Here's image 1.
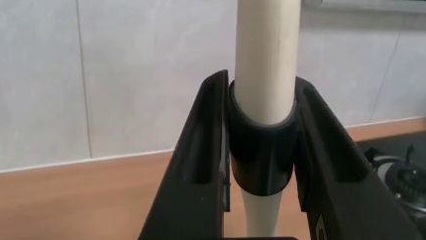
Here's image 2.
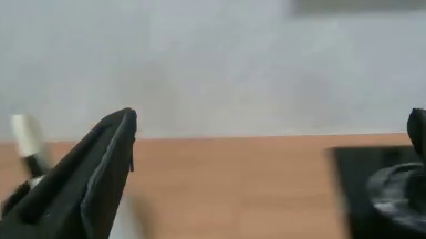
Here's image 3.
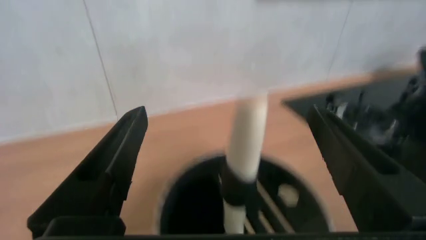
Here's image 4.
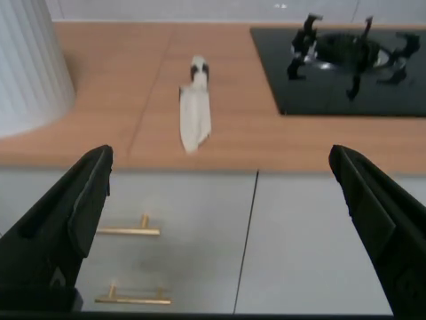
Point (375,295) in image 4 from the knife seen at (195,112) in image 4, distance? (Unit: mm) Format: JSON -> {"answer_mm": 638}
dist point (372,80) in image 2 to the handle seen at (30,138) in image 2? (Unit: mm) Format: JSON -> {"answer_mm": 724}
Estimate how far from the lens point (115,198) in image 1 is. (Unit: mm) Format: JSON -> {"answer_mm": 632}
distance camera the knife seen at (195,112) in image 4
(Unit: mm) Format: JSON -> {"answer_mm": 387}
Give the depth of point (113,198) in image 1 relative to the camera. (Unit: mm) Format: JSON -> {"answer_mm": 631}
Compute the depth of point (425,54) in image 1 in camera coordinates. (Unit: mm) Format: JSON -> {"answer_mm": 958}
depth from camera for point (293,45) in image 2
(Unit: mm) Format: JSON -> {"answer_mm": 819}
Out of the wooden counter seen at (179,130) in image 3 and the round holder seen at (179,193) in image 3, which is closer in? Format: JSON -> {"answer": "round holder"}
